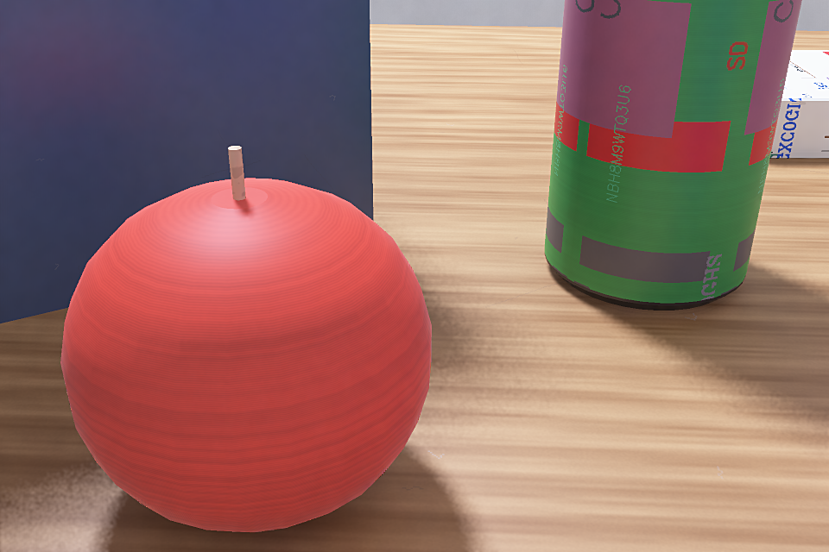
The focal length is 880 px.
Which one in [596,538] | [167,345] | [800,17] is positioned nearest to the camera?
[167,345]

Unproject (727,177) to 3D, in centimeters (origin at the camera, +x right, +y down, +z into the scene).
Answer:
(8.9, -2.8, 25.1)

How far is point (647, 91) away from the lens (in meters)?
0.24

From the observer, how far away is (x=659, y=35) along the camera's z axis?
23.2cm

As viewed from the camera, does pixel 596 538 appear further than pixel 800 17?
No

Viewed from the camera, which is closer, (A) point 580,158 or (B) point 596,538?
(B) point 596,538

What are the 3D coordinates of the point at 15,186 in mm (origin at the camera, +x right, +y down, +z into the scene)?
(-113, -25, 250)

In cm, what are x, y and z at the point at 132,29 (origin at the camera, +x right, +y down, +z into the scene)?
(-8.0, -7.0, 24.9)

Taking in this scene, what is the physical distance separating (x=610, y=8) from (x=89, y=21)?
14.2cm

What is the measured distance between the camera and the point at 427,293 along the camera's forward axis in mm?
282

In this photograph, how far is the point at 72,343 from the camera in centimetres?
16.3

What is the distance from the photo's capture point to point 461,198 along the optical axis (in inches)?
13.85

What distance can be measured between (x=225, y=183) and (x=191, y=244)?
0.087 ft

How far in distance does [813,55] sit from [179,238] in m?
0.40

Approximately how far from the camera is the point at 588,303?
0.28 meters

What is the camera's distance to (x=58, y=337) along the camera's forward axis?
0.26 meters

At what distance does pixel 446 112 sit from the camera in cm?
45.3

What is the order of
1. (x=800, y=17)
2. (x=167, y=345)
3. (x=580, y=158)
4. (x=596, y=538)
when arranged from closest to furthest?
(x=167, y=345)
(x=596, y=538)
(x=580, y=158)
(x=800, y=17)

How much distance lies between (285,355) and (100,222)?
14.0 cm

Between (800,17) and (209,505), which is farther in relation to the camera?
(800,17)

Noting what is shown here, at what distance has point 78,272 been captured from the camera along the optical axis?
0.886 ft

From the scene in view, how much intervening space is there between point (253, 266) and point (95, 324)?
3.1cm

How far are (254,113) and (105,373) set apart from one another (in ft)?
0.46
